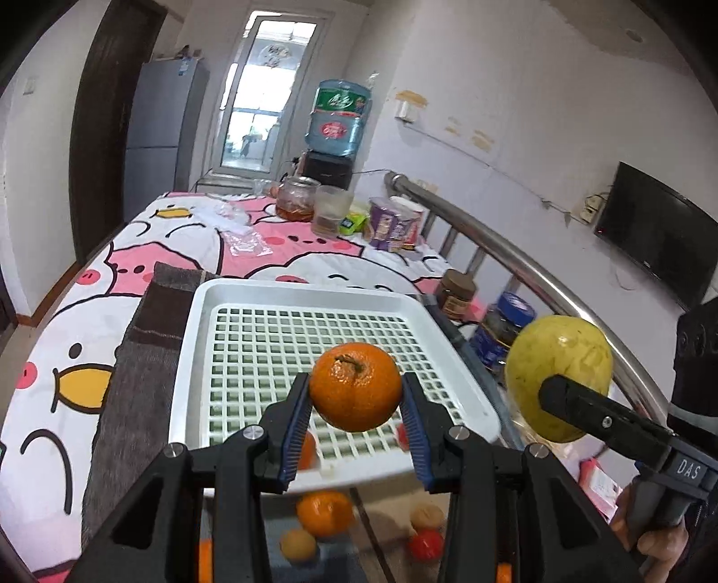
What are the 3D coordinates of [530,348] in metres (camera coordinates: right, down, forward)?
(0.093, 0.021, 0.123)

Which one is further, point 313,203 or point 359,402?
point 313,203

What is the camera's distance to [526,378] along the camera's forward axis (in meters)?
0.121

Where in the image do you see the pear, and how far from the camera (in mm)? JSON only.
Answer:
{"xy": [557, 345], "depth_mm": 111}

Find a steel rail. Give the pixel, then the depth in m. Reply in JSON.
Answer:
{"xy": [516, 251], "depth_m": 0.549}

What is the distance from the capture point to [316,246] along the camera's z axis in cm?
56.7

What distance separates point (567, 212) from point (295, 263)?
1620 mm

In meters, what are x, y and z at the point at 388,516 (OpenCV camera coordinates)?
(0.028, 0.173, 0.181)

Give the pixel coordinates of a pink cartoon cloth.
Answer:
(67, 341)

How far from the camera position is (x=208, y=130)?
194.8 centimetres

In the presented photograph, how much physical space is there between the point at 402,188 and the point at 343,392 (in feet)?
3.538

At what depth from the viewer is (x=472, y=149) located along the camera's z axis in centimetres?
111.7

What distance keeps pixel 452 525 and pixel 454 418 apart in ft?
0.844

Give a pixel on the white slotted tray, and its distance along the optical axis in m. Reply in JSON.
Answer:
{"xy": [193, 341], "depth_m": 0.230}

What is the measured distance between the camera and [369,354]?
0.357 ft

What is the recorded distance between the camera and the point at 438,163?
1.146 metres

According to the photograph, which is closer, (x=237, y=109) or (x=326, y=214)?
(x=326, y=214)

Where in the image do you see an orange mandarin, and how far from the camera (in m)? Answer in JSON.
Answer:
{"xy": [355, 386], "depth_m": 0.098}

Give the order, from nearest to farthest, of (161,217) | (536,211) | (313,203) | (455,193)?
(161,217), (313,203), (455,193), (536,211)

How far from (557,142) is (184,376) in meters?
1.988

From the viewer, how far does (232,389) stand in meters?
0.230

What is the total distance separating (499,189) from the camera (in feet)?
4.224
